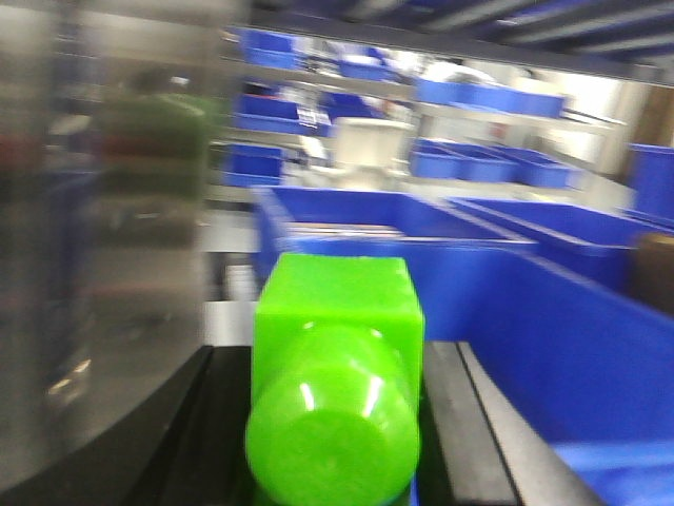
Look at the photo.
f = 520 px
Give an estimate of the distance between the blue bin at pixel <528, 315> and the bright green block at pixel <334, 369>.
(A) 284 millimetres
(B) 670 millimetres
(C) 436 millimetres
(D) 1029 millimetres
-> (B)
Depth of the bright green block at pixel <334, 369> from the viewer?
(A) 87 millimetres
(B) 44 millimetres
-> (A)
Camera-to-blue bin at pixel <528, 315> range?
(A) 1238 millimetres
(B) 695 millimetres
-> (B)
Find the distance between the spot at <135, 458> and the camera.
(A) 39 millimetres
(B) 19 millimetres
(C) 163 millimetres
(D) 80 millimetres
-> (D)
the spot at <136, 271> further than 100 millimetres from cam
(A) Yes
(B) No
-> (A)
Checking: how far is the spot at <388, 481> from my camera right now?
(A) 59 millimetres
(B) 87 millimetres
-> (B)
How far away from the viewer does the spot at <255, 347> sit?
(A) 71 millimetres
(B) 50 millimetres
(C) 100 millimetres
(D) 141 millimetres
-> (C)
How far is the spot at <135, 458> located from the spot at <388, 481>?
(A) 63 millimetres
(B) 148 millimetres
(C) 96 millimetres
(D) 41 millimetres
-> (D)
